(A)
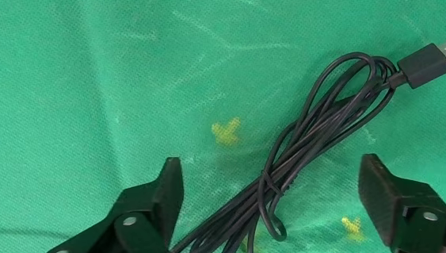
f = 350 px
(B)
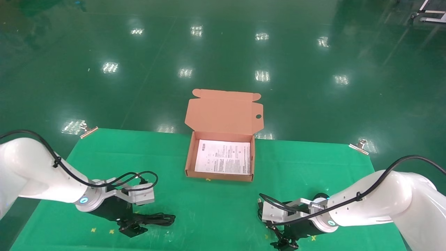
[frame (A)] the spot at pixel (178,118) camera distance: 16.2 cm
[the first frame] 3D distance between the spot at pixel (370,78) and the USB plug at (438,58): 2.9 cm
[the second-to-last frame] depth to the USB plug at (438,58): 14.1 cm
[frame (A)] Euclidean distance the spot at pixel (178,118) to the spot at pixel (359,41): 9.2 cm
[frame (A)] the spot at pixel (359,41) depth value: 16.0 cm
